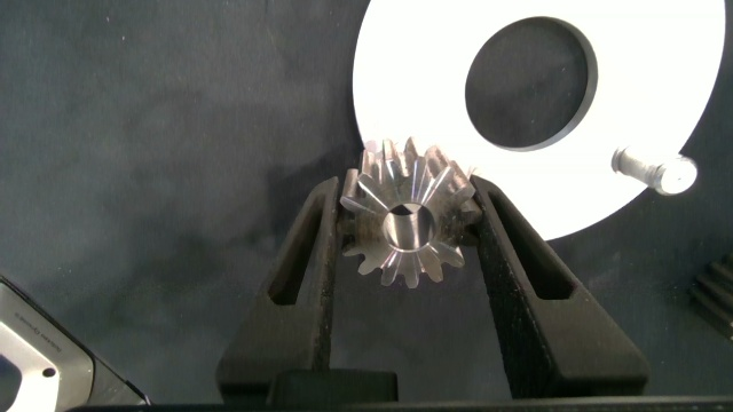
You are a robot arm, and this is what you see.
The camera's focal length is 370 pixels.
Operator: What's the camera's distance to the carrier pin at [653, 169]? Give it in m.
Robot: 0.133m
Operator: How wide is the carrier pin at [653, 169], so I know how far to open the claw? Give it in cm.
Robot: 1.2cm
